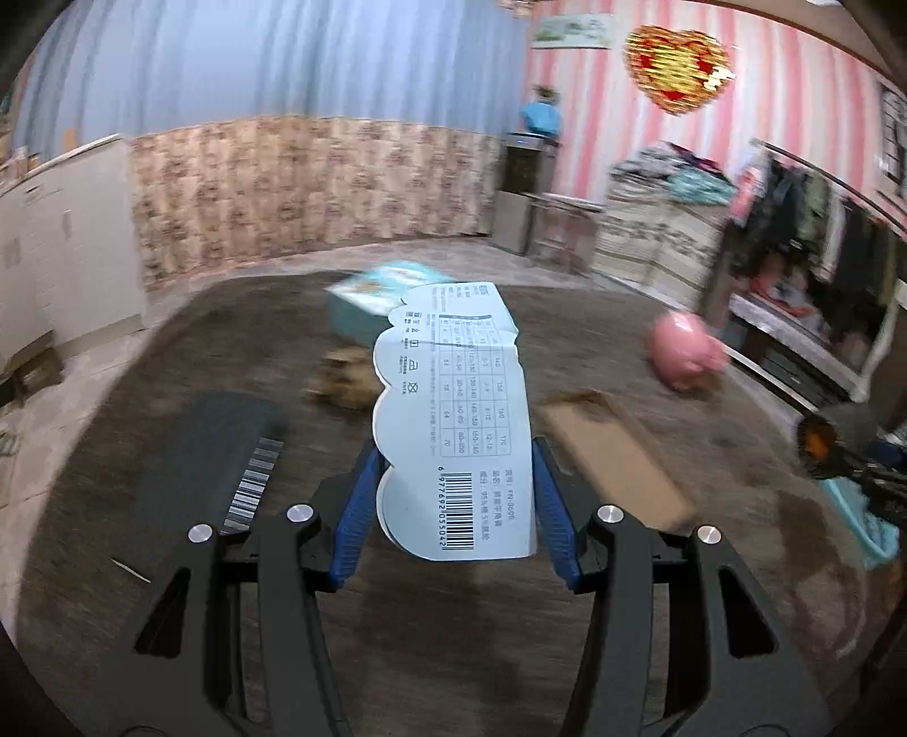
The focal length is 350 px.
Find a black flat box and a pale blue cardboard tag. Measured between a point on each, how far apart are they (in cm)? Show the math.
Black flat box: at (204, 465), depth ≈ 16.7 cm
Pale blue cardboard tag: at (454, 409), depth ≈ 11.2 cm
Gap in the image plane ≈ 15.9 cm
Depth gap = 16.7 - 11.2 = 5.5 cm
Distance = √(gap in the image plane² + depth gap²) = √(15.9² + 5.5²) = 16.8 cm
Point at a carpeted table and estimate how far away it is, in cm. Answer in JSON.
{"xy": [454, 635], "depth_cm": 12.5}
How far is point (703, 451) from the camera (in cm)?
24.5
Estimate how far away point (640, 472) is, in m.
0.224
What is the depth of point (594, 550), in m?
0.066
